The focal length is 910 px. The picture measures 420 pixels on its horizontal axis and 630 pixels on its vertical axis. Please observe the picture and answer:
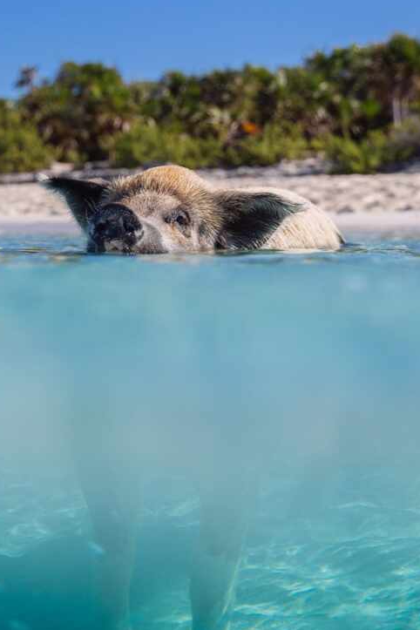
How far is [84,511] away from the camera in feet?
25.2

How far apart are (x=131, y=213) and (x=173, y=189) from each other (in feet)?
2.90

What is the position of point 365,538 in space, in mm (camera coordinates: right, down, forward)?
(1164, 1667, 6897)

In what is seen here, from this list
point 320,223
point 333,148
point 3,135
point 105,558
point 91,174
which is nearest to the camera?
point 105,558

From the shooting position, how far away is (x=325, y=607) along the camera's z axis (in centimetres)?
534

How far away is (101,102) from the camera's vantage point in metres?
48.2

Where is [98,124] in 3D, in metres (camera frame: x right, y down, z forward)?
(-5.92, -10.18, 48.35)

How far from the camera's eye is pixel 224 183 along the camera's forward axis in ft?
77.2

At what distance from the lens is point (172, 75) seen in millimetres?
50664

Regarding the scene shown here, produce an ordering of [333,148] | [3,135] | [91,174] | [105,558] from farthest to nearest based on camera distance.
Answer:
1. [3,135]
2. [91,174]
3. [333,148]
4. [105,558]

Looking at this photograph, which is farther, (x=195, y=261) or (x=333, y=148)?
(x=333, y=148)

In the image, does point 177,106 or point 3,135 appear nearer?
point 3,135

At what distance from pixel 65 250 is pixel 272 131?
26.7 m

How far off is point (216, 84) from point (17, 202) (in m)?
35.2

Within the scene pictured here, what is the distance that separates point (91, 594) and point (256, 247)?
8.69 feet

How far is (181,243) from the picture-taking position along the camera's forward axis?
6.15m

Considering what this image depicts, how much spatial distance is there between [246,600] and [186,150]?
26404mm

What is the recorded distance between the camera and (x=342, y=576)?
596 centimetres

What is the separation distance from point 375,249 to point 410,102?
40509mm

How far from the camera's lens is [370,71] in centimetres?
4879

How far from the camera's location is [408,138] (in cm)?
2637

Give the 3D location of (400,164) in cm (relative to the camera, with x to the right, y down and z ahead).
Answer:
(512, -406, 2455)

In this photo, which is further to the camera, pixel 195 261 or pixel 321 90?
pixel 321 90
